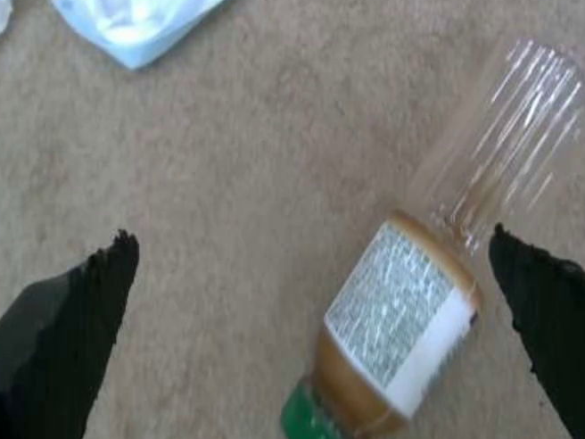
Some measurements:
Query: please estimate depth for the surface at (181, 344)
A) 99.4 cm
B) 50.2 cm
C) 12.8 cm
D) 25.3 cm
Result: D
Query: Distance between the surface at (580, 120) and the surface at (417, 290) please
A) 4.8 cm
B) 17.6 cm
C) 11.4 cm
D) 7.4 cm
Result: C
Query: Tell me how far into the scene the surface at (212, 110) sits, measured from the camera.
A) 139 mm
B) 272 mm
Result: B
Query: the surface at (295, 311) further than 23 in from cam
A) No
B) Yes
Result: A
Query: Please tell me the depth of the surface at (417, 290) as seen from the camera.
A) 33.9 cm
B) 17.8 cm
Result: B
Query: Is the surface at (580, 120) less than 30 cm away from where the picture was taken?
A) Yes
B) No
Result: A
